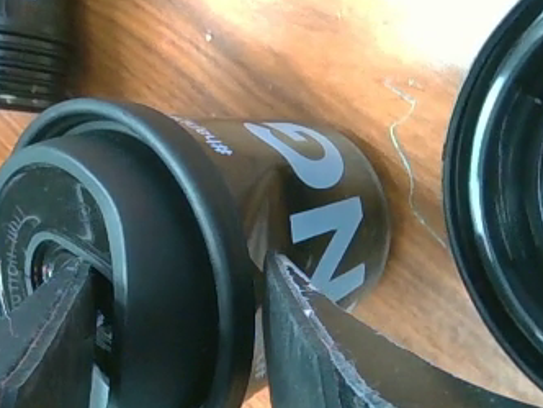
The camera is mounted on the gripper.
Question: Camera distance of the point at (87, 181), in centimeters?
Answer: About 12.8 cm from the camera.

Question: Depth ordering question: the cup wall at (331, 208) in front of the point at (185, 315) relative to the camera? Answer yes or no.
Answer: no

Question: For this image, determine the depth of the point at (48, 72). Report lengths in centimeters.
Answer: Its depth is about 26.6 cm.

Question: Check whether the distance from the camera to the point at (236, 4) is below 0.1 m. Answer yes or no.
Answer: no

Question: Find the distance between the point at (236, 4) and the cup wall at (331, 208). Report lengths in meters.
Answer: Roughly 0.101 m in a straight line.

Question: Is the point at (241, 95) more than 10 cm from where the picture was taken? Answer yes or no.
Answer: yes

